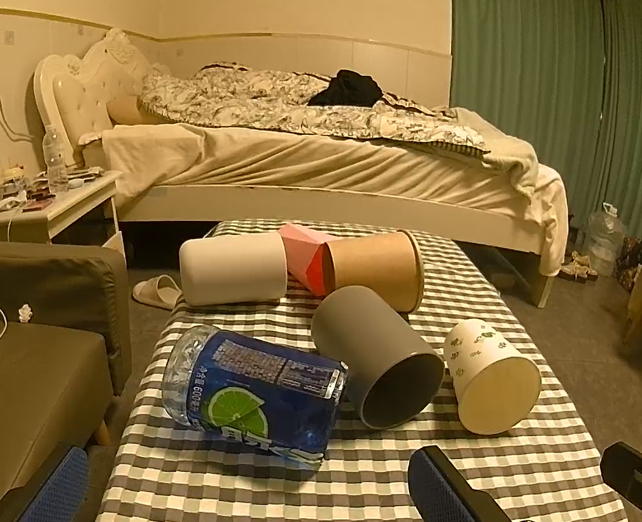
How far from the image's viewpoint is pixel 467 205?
140.6 cm

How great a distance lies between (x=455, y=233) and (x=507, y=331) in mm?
1091

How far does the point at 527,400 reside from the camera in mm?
259

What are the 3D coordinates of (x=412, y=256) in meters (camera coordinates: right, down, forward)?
(0.086, -0.006, 0.362)

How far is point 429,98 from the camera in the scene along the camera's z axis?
265.8cm

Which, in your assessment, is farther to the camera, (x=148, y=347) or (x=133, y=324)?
(x=133, y=324)

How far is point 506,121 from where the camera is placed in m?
2.74

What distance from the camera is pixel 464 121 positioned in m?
2.03

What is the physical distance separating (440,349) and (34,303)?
753mm

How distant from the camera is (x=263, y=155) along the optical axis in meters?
1.32

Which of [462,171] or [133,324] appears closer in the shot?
[133,324]

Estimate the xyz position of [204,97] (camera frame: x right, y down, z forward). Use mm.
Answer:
(-465, -730, 1553)

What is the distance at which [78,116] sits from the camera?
4.115ft

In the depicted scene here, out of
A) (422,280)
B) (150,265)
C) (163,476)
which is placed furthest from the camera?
(150,265)

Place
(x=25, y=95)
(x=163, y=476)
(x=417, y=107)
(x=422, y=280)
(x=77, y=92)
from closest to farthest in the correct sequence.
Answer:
(x=163, y=476) < (x=422, y=280) < (x=25, y=95) < (x=77, y=92) < (x=417, y=107)

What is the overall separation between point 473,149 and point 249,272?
1.21 m

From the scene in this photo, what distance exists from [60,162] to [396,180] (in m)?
1.09

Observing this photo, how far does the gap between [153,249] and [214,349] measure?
154.0 centimetres

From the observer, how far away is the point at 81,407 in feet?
1.83

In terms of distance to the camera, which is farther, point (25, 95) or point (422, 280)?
point (25, 95)

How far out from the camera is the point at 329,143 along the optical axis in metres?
1.32

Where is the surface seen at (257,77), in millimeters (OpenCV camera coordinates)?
(-278, -951, 1836)

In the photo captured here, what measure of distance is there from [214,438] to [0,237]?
955 millimetres
